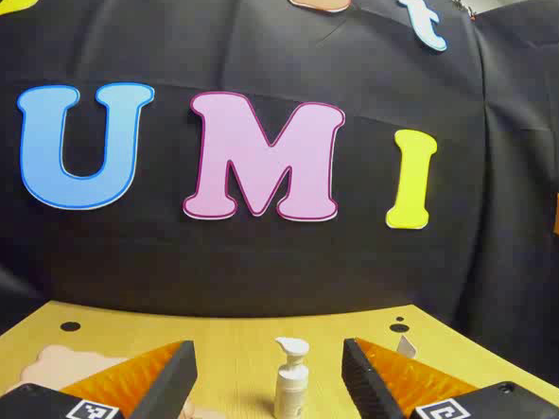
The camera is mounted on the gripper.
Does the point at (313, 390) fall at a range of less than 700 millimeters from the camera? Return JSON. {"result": true}
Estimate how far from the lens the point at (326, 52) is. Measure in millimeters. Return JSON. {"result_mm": 673}
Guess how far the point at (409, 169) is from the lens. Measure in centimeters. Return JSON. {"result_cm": 76.8}
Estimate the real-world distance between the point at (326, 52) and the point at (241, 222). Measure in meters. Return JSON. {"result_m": 0.525}
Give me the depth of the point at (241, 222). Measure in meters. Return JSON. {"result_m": 0.689}
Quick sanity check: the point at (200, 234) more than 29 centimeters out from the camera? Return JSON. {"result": true}
